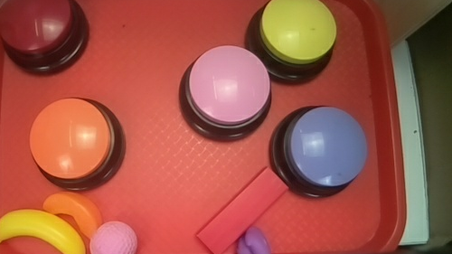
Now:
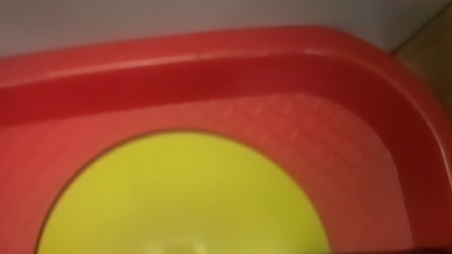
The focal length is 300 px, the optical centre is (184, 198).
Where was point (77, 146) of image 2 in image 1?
[258, 6]
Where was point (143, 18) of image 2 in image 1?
out of view
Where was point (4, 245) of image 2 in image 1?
[234, 30]
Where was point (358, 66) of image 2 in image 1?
out of view
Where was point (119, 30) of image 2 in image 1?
out of view
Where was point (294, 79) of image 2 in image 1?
out of view
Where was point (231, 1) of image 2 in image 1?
out of view
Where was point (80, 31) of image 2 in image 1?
out of view
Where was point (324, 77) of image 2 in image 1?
out of view
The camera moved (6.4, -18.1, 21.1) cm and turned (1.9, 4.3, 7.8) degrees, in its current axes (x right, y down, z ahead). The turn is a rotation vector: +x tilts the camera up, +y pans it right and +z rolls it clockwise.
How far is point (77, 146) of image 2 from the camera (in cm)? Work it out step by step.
Match in image 1: (258, 6)
Lens distortion: too large to triangulate
Depth ≈ 10.1 cm
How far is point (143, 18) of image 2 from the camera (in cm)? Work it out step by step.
Match in image 1: out of view, so can't triangulate
Depth ≈ 8.6 cm
